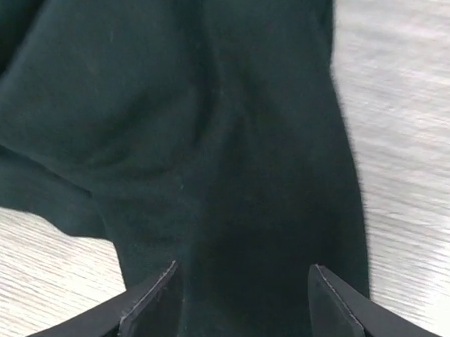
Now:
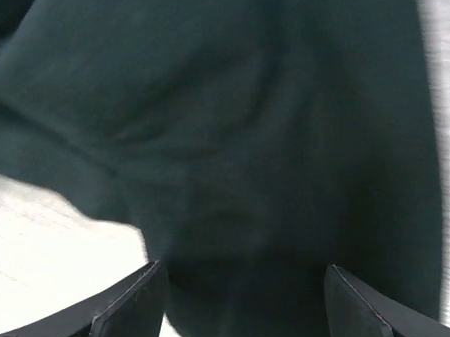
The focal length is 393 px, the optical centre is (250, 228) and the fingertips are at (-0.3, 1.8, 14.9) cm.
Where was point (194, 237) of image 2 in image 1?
[156, 243]
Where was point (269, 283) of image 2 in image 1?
[222, 277]
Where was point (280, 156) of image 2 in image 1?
[222, 171]
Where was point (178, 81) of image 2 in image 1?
[133, 115]
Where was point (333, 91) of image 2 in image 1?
[262, 116]
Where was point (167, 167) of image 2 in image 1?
[130, 185]
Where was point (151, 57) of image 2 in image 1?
[110, 98]
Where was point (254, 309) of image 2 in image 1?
[211, 301]
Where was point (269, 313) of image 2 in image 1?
[224, 303]
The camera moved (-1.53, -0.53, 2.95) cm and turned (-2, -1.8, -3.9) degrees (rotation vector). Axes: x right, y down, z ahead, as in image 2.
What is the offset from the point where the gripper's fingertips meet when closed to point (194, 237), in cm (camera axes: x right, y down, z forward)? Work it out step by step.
In image 1: (156, 243)
Lens distortion: small
With the camera's turn undone = (156, 243) rotated by (2, 1.8, 3.9) degrees = (169, 223)
Shift in x = 169 - 194 = -25 px
Pixels from centre = 169 - 250 = -81 px
Depth = (focal length * move right - pixels from centre * move ahead) / shift = (393 * (-1.53) - (-81) * 2.95) / (-25) = (-601.29 - (-238.95)) / (-25) = -362.34 / (-25) = 14.5 cm
Right of the camera = (x - centre x) * depth / focal length = (194 - 250) * 14.5 / 393 = -2.1 cm
Down from the camera = (y - centre y) * depth / focal length = (237 - 228) * 14.5 / 393 = 0.3 cm
From the fingertips = (right, down, depth) - fingertips = (-2.1, 0.3, 14.5) - (-0.3, 1.8, 14.9) = (-1.8, -1.5, -0.4) cm
Between the fingers? maybe
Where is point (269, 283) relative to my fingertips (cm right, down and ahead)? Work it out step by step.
In image 1: (222, 277)
Lens distortion: small
With the camera's turn undone = (222, 277) rotated by (2, 1.8, 3.9) degrees = (232, 261)
Shift in x = 232 - 269 = -37 px
Pixels from centre = 232 - 250 = -18 px
Depth = (focal length * move right - pixels from centre * move ahead) / shift = (393 * (-1.53) - (-18) * 2.95) / (-37) = (-601.29 - (-53.1)) / (-37) = -548.19 / (-37) = 14.8 cm
Right of the camera = (x - centre x) * depth / focal length = (269 - 250) * 14.8 / 393 = 0.7 cm
Down from the camera = (y - centre y) * depth / focal length = (283 - 228) * 14.8 / 393 = 2.1 cm
From the fingertips = (right, down, depth) - fingertips = (0.7, 2.1, 14.8) - (-0.3, 1.8, 14.9) = (1.0, 0.3, -0.1) cm
Between the fingers? yes
